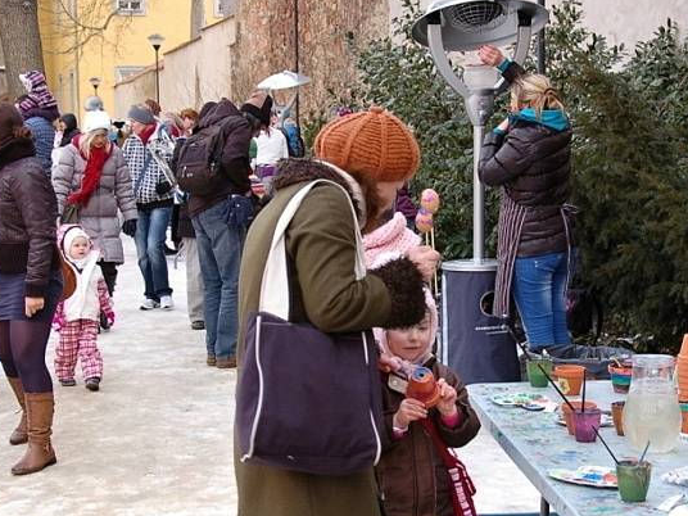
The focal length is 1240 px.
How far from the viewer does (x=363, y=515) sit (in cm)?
272

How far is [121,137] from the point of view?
17.8 meters

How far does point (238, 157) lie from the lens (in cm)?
836

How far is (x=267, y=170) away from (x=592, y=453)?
795cm

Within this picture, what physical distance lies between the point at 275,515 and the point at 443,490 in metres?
0.70

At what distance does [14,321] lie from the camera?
5827 millimetres

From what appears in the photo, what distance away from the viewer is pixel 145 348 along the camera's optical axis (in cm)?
941

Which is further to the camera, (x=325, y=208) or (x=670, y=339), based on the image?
(x=670, y=339)

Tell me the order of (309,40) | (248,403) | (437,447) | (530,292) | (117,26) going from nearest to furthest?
(248,403), (437,447), (530,292), (309,40), (117,26)

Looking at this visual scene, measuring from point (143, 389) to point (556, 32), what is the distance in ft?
14.2

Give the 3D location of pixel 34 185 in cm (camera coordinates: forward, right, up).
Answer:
(578, -142, 33)

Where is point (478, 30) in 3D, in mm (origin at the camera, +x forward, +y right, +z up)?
(7370, 802, 1362)

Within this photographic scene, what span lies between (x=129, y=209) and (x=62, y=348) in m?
1.84

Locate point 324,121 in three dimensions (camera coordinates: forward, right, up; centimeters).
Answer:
(1431, -23, 158)

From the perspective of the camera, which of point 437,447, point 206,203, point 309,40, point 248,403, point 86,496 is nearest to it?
point 248,403

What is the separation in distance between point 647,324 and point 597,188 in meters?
0.78

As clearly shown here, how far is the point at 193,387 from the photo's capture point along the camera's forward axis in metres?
7.96

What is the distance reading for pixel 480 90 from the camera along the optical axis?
23.3 ft

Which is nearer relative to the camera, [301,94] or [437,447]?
[437,447]

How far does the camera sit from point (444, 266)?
7.18 meters

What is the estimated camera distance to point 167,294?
11.7 meters

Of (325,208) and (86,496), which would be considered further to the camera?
(86,496)

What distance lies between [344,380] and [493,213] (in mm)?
5780
